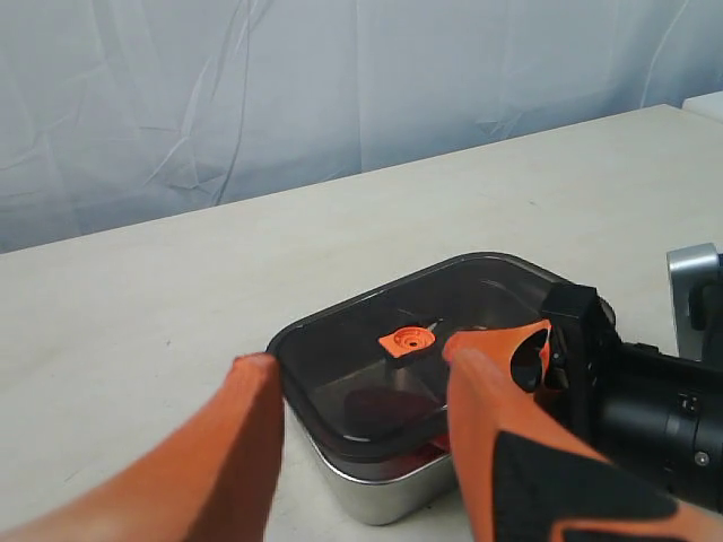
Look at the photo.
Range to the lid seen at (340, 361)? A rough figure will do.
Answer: The camera is 42 cm from the lid seen at (340, 361).
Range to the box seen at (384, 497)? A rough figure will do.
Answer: The camera is 33 cm from the box seen at (384, 497).
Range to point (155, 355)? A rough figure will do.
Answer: The camera is 50 cm from point (155, 355).
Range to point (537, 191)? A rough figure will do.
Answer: The camera is 75 cm from point (537, 191).
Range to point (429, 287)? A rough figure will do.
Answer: The camera is 48 cm from point (429, 287).
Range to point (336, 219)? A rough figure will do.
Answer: The camera is 69 cm from point (336, 219).
